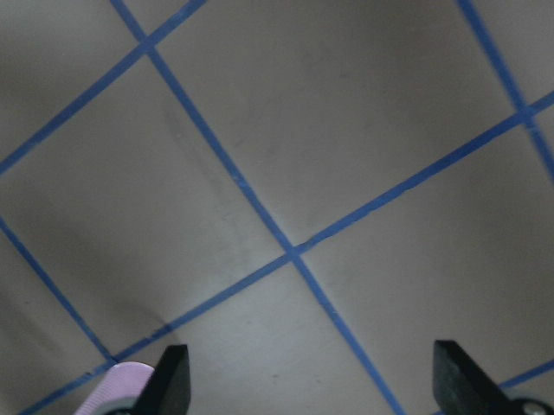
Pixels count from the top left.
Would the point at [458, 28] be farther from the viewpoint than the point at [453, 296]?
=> No
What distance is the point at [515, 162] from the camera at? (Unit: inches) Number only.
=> 13.7
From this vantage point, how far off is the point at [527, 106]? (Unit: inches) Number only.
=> 13.2
